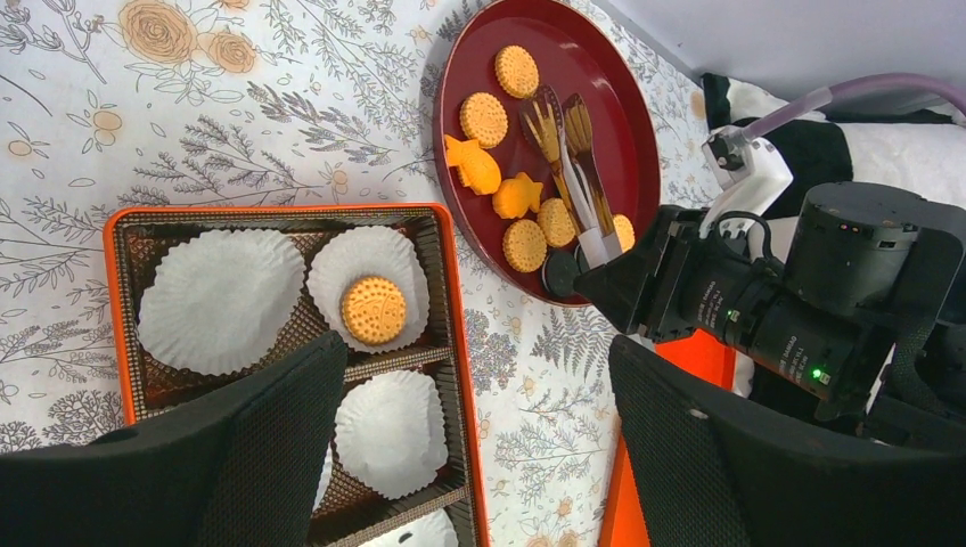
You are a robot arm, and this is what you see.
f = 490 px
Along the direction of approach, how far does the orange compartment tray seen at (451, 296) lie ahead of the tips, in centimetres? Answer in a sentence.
Ignoring sideways offset, the orange compartment tray seen at (451, 296) is ahead of the fingertips along the gripper's axis by 13.9 cm.

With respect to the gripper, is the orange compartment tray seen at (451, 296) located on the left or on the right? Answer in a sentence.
In the photo, the orange compartment tray seen at (451, 296) is found to the left of the gripper.

